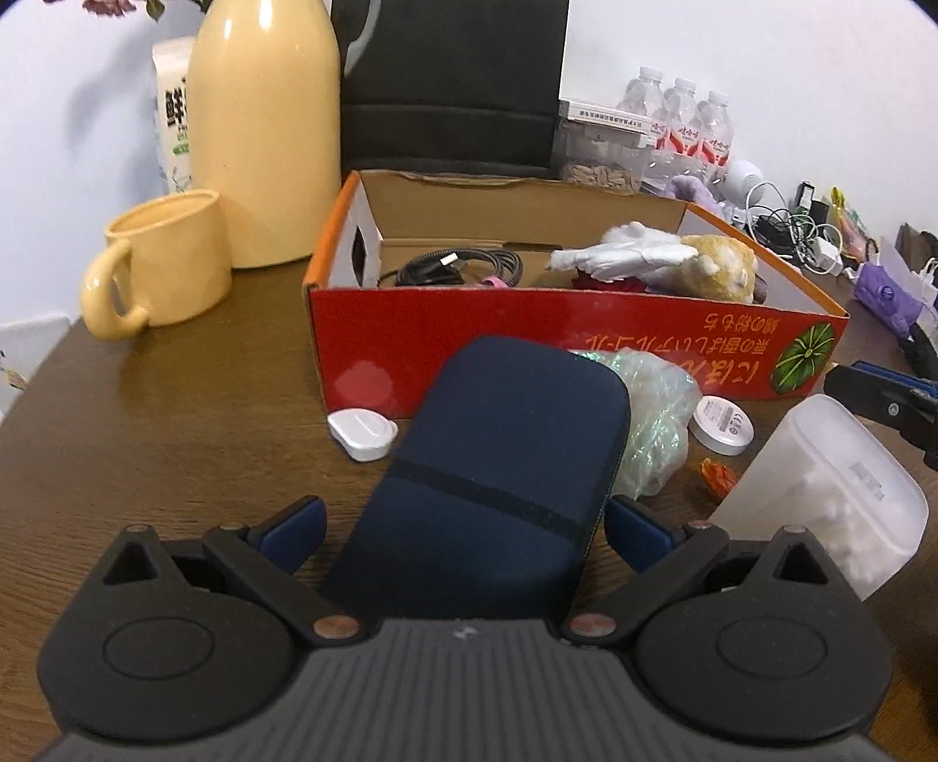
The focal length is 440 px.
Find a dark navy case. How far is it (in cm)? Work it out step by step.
Pixel: (499, 469)
Edge pixels: (398, 446), (588, 550)
Size in pixels = √((588 − 398)² + (550 − 446)²) = 217 px
True size ≈ 6.7 cm
Depth = focal length × true size ÷ size in pixels = 440 × 6.7 ÷ 217 = 13.6 cm
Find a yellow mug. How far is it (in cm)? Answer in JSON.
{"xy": [165, 264], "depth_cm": 23.5}
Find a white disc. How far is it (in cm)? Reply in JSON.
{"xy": [721, 422], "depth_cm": 20.8}
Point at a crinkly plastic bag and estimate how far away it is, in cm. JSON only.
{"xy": [651, 411], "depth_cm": 15.7}
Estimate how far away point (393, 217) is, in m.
0.356
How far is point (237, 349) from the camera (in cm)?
24.3
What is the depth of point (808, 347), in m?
0.215
